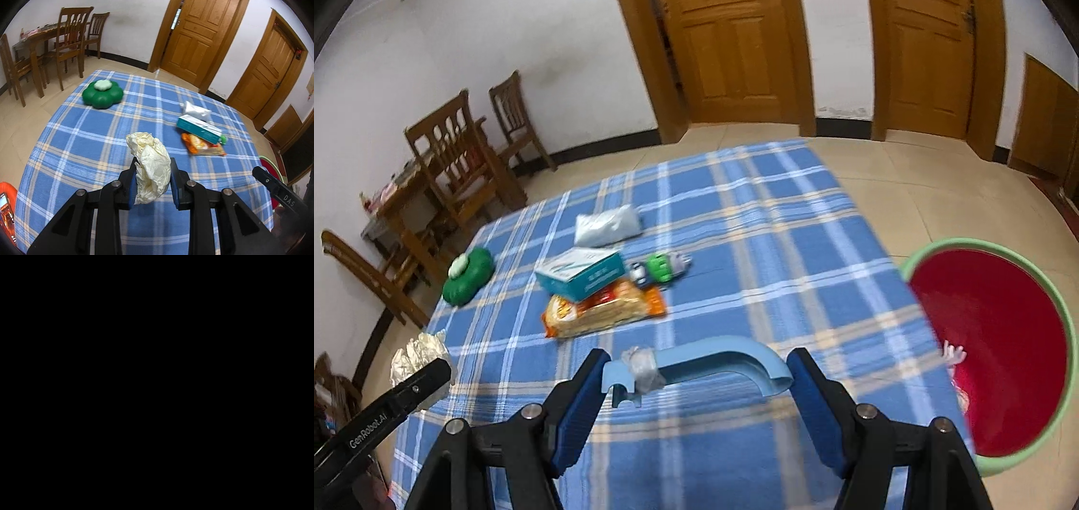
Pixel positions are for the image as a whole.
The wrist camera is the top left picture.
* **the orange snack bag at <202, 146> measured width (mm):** 30
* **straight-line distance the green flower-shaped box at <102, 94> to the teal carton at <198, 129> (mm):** 202
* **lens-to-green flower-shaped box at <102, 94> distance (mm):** 224
